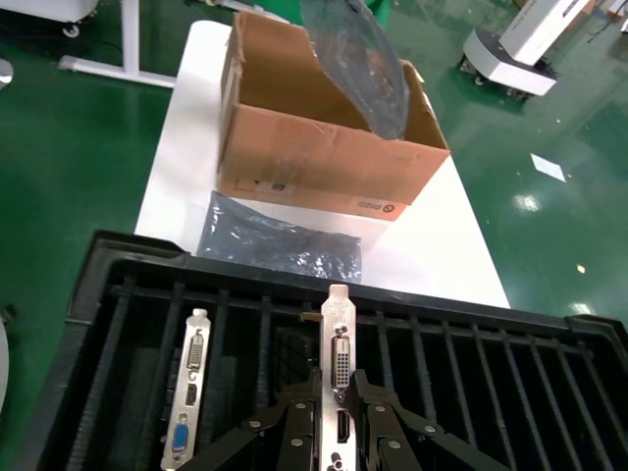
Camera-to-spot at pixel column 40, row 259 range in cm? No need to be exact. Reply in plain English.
I'd say 114 cm.

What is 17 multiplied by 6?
17 multiplied by 6 is 102.

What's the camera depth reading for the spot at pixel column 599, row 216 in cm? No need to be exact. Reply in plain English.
Its depth is about 254 cm.

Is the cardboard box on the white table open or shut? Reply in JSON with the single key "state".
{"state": "open"}

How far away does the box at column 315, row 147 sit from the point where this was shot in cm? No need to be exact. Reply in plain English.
It's about 52 cm away.

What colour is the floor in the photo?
The floor is green.

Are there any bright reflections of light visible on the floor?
Yes, there are bright spots of reflected light on the shiny floor at the right.

